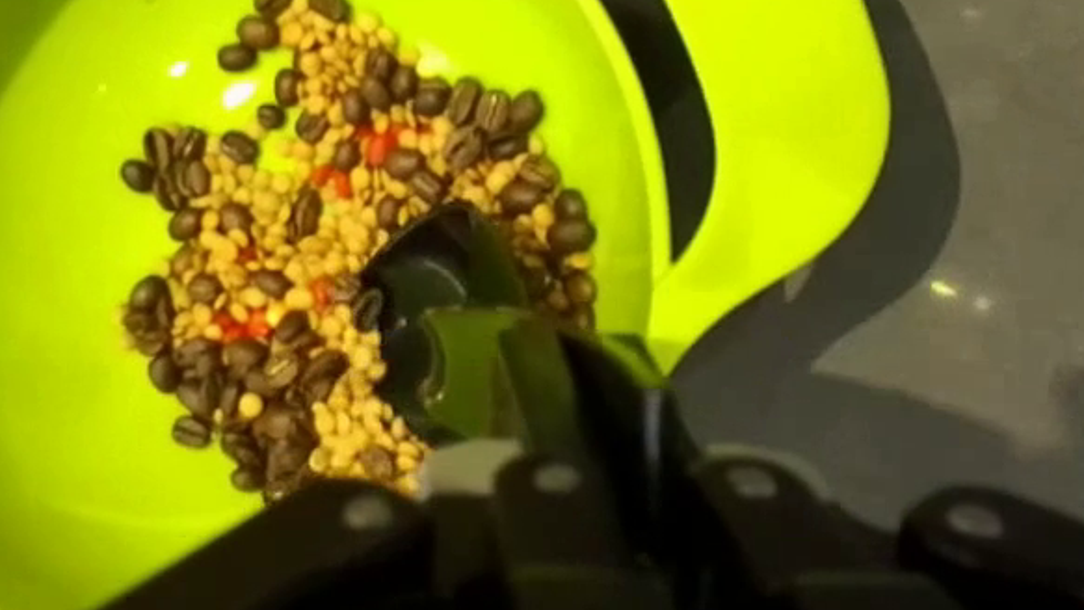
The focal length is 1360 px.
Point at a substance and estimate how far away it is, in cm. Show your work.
Pixel: (248, 324)
Opposite edges: (193, 447), (483, 84)
Span in the image = √((483 − 193)² + (447 − 84)²) = 465 px
Physical span ≈ 12.1 cm
Distance = focal length × physical span / span in the image = 1360 × 12.1 / 465 = 35.4 cm
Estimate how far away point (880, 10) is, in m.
0.30
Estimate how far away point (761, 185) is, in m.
0.24
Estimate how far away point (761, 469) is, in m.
0.13
